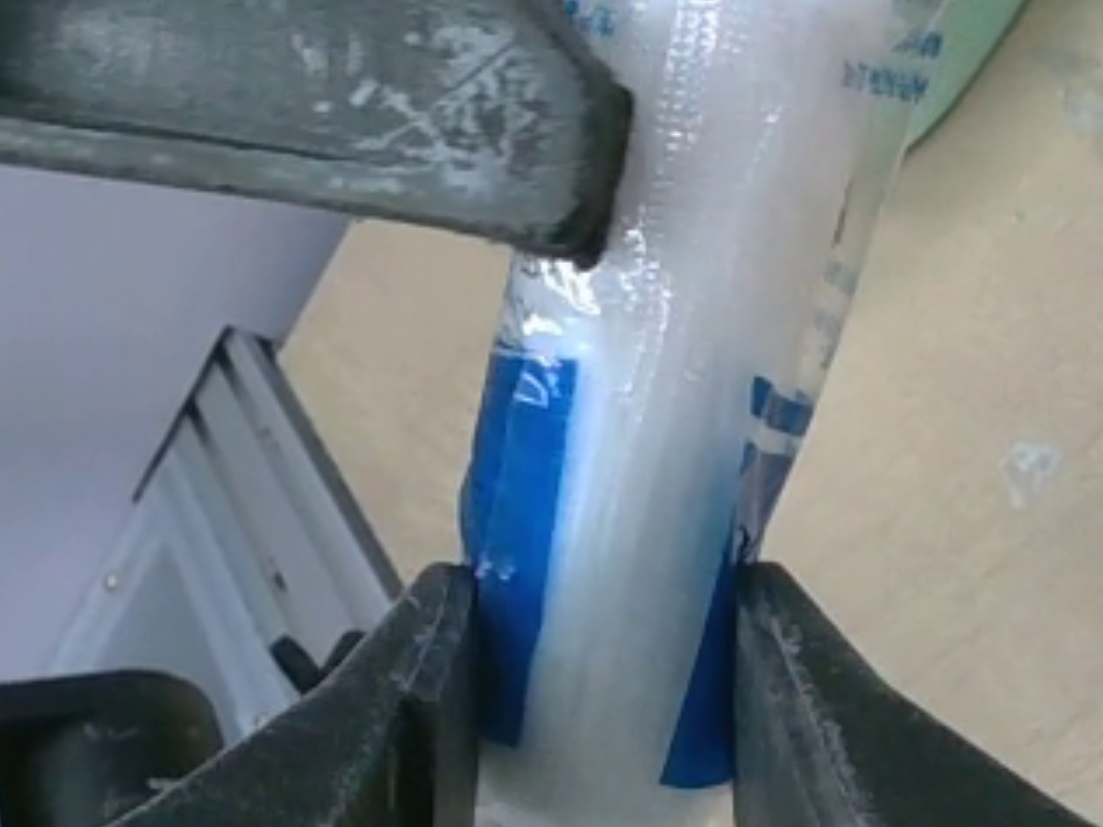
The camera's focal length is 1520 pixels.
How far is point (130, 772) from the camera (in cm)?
38.8
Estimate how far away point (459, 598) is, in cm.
13.1
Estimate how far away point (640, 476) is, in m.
0.127
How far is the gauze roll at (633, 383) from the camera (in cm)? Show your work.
Real span ≈ 2.7 cm
Endpoints: (492, 362), (803, 410)
Span in the image = √((803 - 492)² + (410 - 362)²) = 315 px
Distance = focal length · real span / span in the image = 1520 · 2.7 / 315 = 13.0 cm
